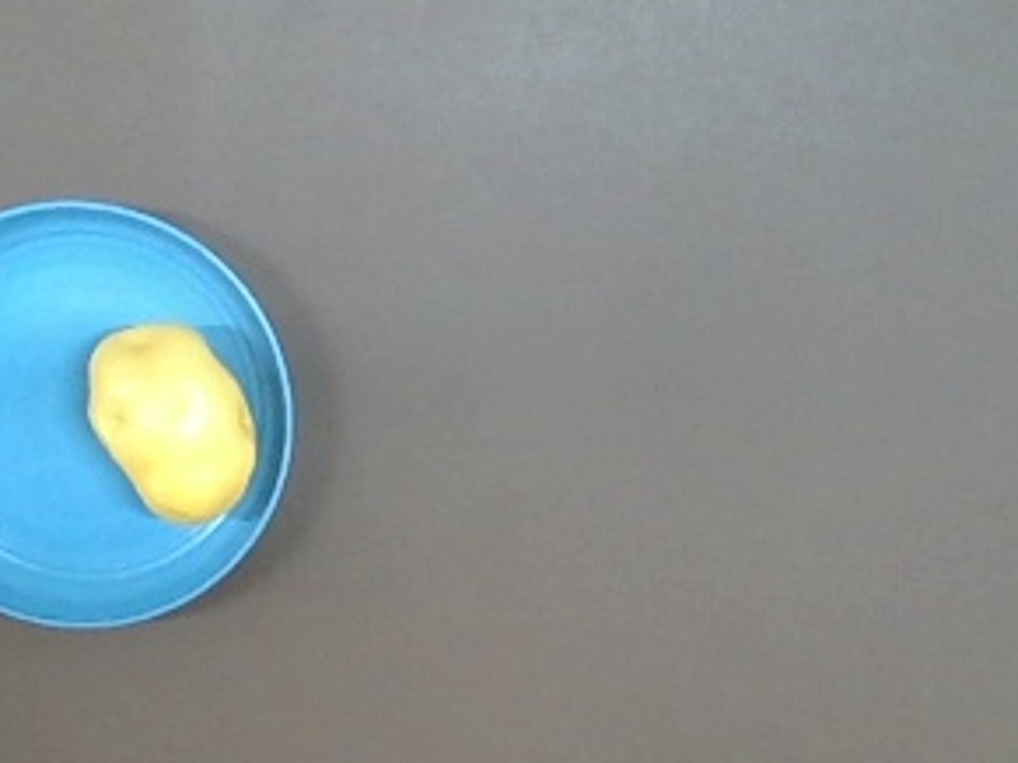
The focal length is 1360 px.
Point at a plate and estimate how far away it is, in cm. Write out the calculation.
Location: (1, 484)
Edge pixels: (76, 201), (76, 624)
Size in the image = 624 − 201 = 423 px
Physical size ≈ 19.9 cm
Distance = focal length × physical size / size in the image = 1360 × 19.9 / 423 = 64.0 cm
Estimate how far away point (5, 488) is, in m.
0.643
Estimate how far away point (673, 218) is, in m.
0.628
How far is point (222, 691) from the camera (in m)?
0.670
